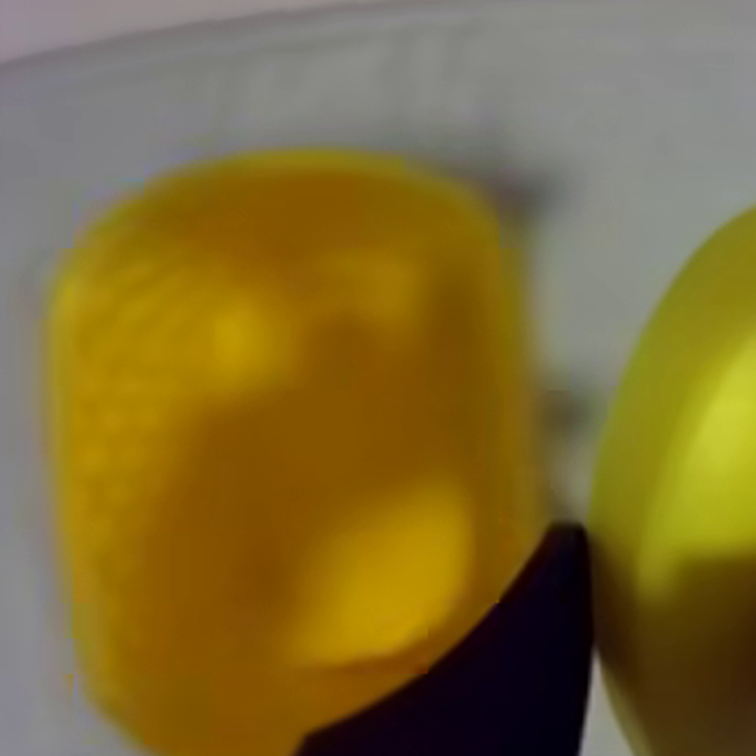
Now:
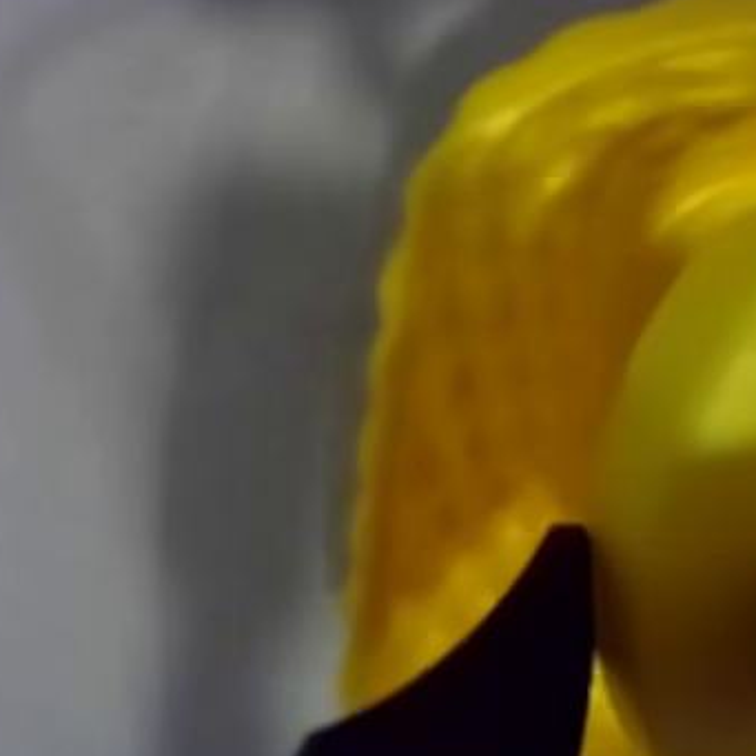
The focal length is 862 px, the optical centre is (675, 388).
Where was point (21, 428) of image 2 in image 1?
out of view
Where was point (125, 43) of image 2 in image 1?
out of view
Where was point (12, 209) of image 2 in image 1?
out of view
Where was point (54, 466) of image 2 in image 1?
out of view
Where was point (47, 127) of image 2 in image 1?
out of view
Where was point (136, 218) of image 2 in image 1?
out of view
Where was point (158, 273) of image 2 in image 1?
out of view
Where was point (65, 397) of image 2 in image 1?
out of view
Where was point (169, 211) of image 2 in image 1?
out of view
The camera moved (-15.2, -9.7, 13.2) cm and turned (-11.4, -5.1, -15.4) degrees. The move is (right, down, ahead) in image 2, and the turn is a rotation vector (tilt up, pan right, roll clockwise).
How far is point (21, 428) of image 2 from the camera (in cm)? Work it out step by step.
Match in image 1: out of view, so can't triangulate
Depth by eye ≈ 24.8 cm
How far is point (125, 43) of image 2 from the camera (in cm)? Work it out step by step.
Match in image 1: out of view, so can't triangulate
Depth by eye ≈ 22.7 cm
